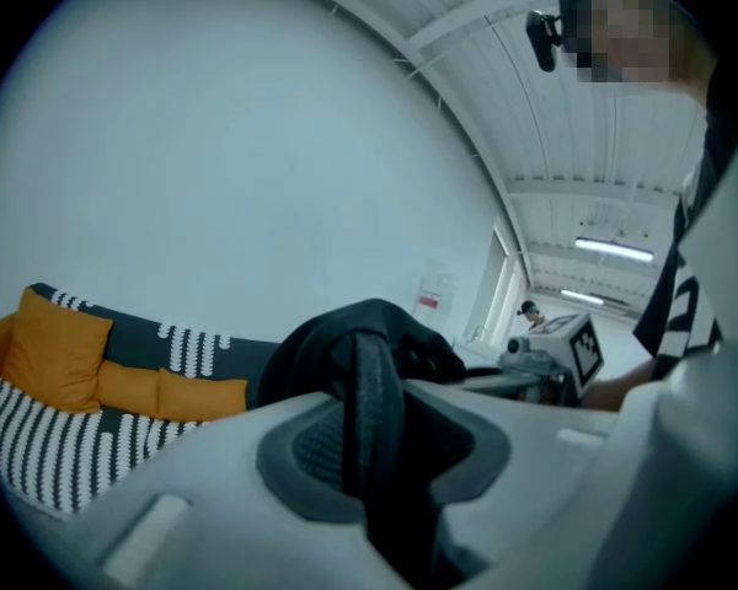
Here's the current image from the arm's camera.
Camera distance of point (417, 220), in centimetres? 153.3 centimetres
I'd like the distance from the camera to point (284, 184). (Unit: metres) 0.881 metres
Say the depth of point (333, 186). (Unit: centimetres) 104.7 centimetres
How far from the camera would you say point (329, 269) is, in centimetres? 115.7 centimetres
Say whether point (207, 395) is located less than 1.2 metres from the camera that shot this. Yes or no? yes
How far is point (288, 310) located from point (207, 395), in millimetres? 623 millimetres
